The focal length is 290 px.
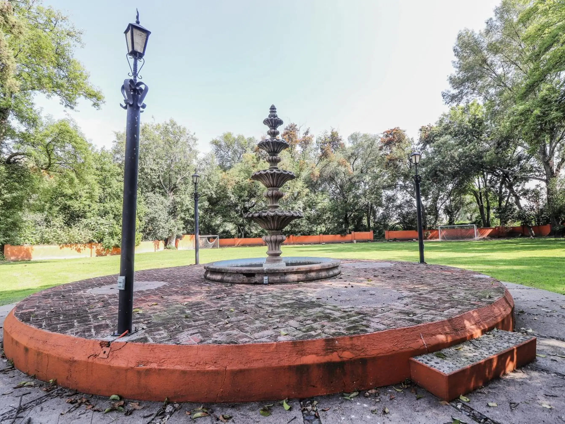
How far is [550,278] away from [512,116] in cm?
1568

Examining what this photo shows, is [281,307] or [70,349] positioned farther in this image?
[281,307]

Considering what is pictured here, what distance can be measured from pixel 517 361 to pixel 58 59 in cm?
2849

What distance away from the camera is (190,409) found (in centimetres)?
248

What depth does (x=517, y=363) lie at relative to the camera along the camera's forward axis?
2.90 meters

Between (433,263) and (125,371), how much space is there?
11.1 metres

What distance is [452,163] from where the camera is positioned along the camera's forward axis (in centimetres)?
3110

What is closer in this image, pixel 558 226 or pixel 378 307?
pixel 378 307

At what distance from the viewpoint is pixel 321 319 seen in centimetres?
365

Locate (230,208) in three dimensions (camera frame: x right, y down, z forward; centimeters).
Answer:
(-774, -50, 4381)

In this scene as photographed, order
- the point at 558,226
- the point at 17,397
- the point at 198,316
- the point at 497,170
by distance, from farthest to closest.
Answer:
the point at 497,170 > the point at 558,226 > the point at 198,316 > the point at 17,397

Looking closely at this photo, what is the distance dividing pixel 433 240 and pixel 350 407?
36523mm

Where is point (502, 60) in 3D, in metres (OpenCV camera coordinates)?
(22.06, -15.12, 27.63)

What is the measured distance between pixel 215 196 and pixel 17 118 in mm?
23497

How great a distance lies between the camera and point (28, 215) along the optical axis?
32542 mm

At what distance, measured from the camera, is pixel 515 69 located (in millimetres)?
27608

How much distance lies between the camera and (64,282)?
10649 mm

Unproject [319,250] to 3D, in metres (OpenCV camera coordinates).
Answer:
(3.07, 3.15, 23.13)

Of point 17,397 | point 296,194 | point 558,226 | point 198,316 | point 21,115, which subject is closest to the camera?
point 17,397

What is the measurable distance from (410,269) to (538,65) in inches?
741

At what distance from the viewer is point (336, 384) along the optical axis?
260cm

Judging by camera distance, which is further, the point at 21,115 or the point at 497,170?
the point at 497,170

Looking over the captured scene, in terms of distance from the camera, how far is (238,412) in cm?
241
